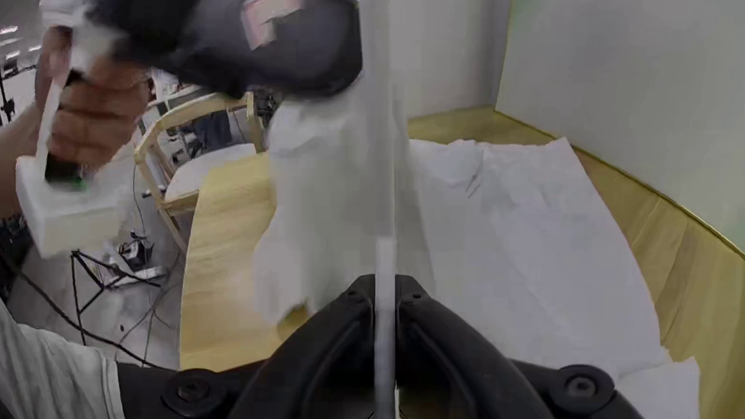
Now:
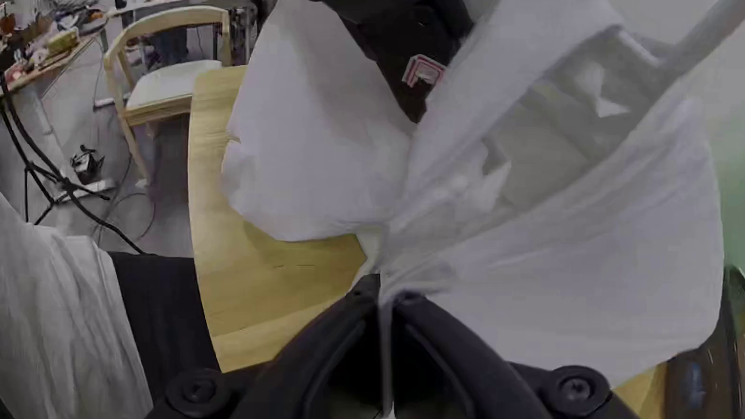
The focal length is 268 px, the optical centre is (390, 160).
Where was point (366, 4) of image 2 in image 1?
moved
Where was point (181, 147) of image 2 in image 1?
hidden
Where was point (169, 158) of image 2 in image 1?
hidden
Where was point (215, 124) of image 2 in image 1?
[215, 233]
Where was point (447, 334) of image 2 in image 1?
on the gripper
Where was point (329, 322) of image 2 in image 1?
on the gripper
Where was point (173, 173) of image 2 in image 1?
hidden
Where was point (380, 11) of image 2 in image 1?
moved
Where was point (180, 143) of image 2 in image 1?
hidden
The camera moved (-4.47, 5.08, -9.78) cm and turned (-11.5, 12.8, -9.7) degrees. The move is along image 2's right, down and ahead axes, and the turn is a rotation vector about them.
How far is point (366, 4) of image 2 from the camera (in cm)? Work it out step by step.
In image 1: it moved, so can't triangulate
Estimated depth ≈ 8.5 cm
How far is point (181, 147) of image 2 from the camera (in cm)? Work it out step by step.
In image 1: hidden, so can't triangulate
Estimated depth ≈ 118.4 cm
